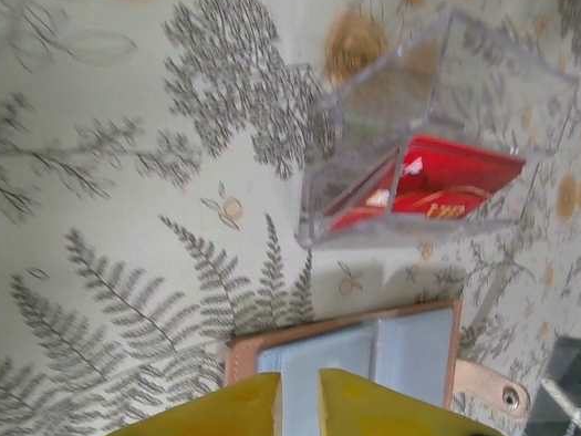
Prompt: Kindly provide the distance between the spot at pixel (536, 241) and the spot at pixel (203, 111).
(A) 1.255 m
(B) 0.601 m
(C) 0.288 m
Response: C

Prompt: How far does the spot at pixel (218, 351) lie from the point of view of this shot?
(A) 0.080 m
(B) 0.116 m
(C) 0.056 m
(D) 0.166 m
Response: D

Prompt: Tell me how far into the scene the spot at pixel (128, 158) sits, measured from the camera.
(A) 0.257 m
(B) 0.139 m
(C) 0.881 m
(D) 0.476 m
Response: B

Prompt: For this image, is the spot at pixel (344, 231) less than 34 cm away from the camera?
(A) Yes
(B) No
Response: A

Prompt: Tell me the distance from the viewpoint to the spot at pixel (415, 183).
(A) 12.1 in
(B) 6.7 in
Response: B

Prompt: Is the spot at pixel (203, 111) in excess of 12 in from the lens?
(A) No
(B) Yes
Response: A

